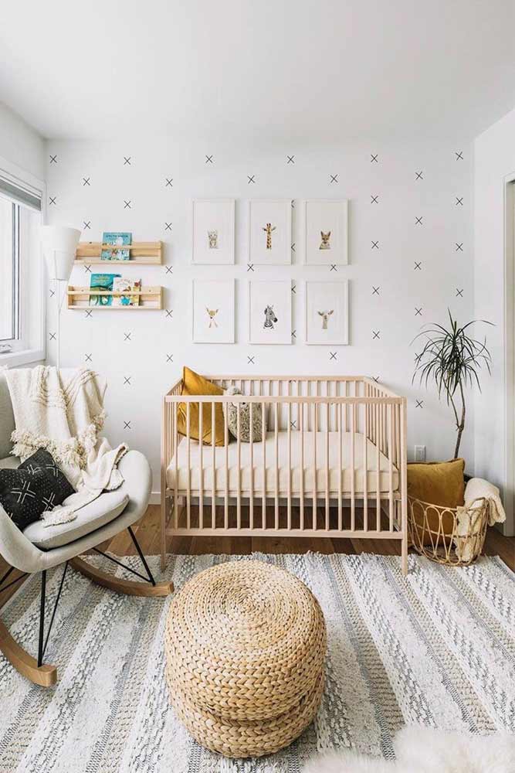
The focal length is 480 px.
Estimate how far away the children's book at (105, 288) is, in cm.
313.9
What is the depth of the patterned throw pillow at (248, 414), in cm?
283.0
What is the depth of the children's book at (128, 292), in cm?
313.5
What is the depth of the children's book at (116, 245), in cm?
311.3
